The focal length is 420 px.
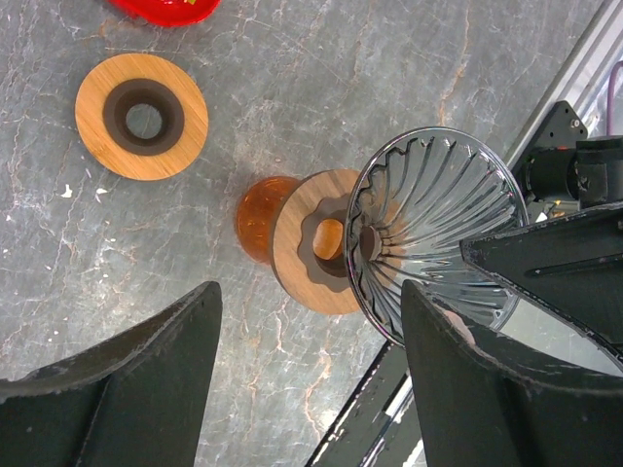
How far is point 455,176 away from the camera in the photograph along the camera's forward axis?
0.736 feet

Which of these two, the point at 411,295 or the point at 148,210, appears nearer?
the point at 411,295

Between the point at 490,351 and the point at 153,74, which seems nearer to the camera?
the point at 490,351

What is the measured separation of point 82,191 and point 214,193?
109 millimetres

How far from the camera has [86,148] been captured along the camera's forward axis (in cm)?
34.5

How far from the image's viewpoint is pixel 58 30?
32.8cm

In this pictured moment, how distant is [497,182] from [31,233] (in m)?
0.345

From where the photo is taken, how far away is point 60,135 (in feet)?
1.106

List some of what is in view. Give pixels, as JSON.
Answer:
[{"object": "loose wooden ring", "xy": [142, 115]}]

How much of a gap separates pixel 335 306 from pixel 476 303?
9.4 centimetres

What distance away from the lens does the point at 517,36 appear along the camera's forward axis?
19.85 inches

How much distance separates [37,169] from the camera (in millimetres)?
334

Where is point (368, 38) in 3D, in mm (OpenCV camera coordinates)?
(58, -200, 429)

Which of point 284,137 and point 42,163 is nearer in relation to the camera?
point 42,163

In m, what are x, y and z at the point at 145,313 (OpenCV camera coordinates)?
(-0.149, 0.072, 0.378)

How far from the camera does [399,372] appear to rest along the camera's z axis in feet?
1.622

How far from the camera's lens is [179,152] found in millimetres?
350

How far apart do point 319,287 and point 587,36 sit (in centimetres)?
53.7
